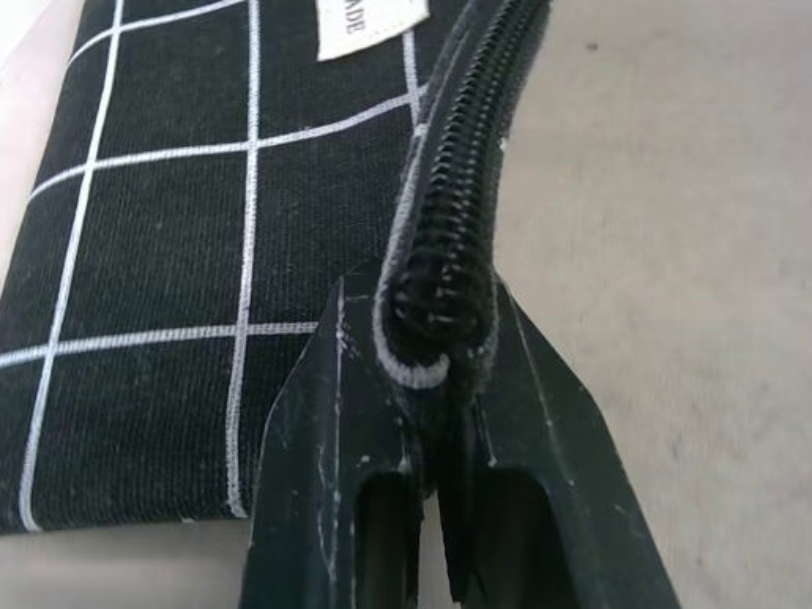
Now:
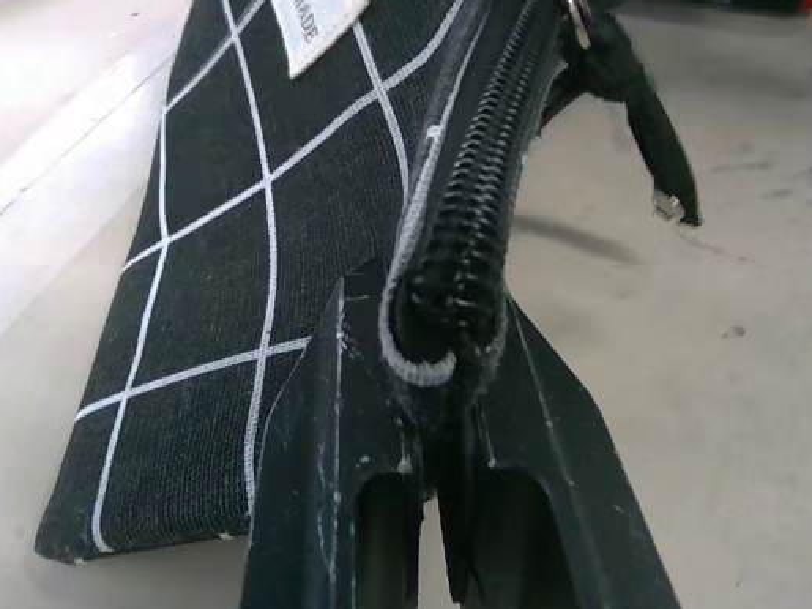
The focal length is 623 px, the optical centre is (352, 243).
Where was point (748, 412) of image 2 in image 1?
[602, 102]
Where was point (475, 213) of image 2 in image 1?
on the gripper
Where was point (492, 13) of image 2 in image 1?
on the gripper
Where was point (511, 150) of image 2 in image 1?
on the gripper
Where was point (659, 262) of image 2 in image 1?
hidden
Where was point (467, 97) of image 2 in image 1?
on the gripper
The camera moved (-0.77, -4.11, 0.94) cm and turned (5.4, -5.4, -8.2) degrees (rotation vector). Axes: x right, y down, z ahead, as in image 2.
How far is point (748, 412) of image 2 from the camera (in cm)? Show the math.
Same point in image 1: (602, 102)
Lens distortion: small
With the camera's turn undone = (602, 102) rotated by (-5.4, 5.4, 8.2) degrees = (683, 200)
Parallax in y = 200 - 412 = -212 px
Pixels from centre = 200 - 243 = -43 px
Depth = (focal length · move down - pixels from centre · move ahead) / parallax = (623 · (-4.11) - (-43) · 0.94) / (-212) = (-2560.53 - (-40.42)) / (-212) = -2520.11 / (-212) = 11.9 cm
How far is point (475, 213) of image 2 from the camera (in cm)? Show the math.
Same point in image 1: it moves with the camera, so can't triangulate
Estimated depth ≈ 6.4 cm
